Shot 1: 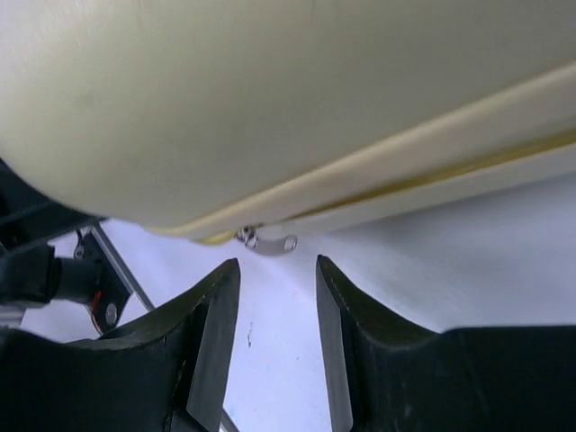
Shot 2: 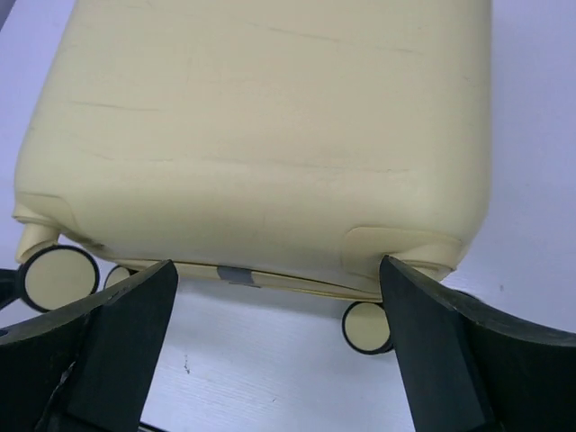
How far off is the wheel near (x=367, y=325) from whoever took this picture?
34.0 cm

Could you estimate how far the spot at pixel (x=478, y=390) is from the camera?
7.3 cm

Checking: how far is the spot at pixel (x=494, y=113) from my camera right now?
45.4 cm

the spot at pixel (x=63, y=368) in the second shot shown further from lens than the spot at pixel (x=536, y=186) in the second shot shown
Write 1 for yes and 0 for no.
0

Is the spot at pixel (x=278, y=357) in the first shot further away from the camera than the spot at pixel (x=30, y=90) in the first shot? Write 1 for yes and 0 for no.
1

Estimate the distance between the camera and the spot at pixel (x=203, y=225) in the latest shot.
22.1 cm

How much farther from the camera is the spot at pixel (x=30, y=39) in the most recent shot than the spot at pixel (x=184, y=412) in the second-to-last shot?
56.7 cm

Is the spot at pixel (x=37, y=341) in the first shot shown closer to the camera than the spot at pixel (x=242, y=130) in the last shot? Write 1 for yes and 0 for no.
1

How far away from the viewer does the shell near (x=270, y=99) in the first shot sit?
8.9 cm

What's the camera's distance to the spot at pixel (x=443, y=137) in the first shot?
9.6 cm

